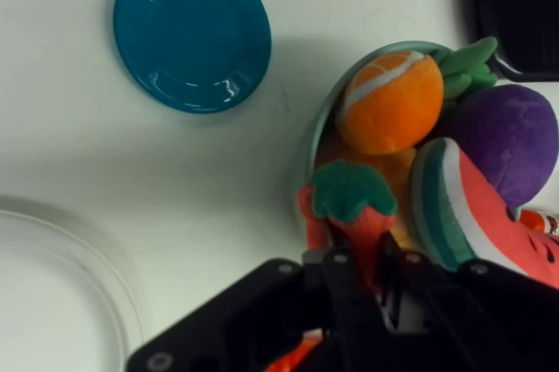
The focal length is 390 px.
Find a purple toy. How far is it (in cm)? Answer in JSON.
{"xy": [508, 142], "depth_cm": 21.0}
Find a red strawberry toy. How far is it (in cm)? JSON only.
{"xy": [354, 195], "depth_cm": 15.3}
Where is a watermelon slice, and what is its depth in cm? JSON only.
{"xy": [475, 208], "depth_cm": 18.5}
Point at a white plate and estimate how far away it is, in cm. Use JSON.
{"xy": [37, 304], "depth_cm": 21.6}
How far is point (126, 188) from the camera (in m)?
0.237
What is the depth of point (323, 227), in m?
0.158
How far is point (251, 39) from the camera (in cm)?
26.4
